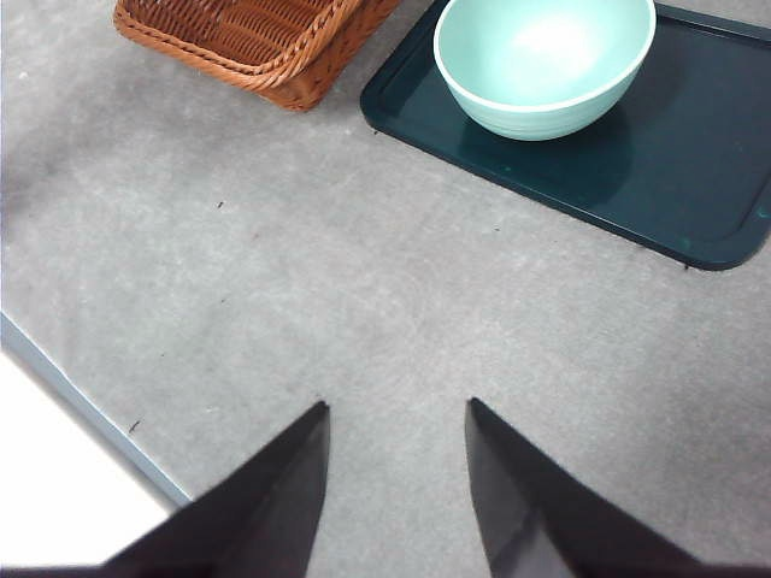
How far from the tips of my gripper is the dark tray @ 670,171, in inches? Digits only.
10.3
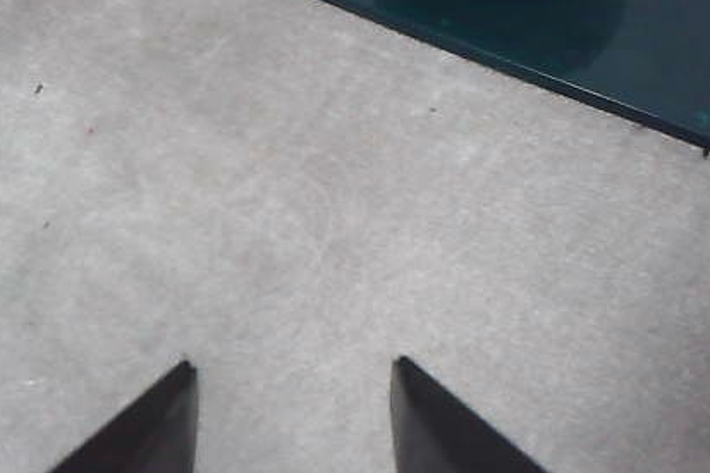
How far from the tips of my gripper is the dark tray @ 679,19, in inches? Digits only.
10.2
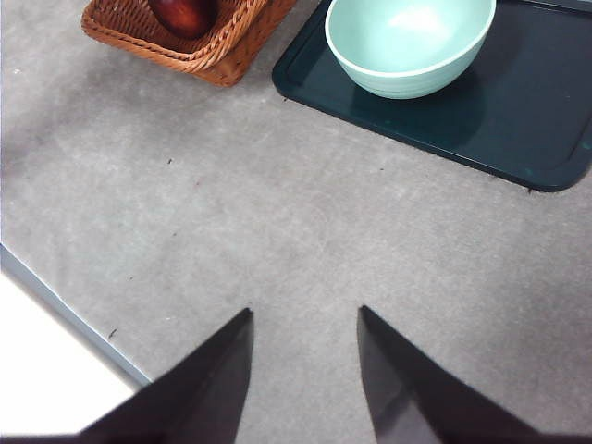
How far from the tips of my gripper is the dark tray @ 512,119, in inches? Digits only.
10.2
